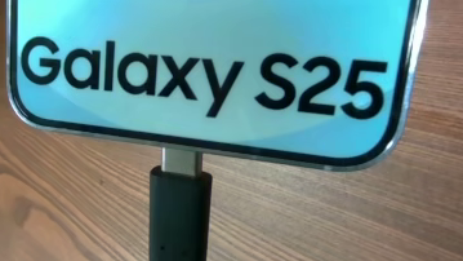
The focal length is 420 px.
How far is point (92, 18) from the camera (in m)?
0.076
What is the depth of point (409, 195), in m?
0.302
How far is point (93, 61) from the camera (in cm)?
7.8
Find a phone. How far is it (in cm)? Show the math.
Position in the image: (216, 29)
Edges: (9, 40), (421, 40)
Size in pixels = 421 - 9 = 412 px
Actual size ≈ 7.2 cm
Distance = focal length × actual size / size in pixels = 420 × 7.2 / 412 = 7.3 cm
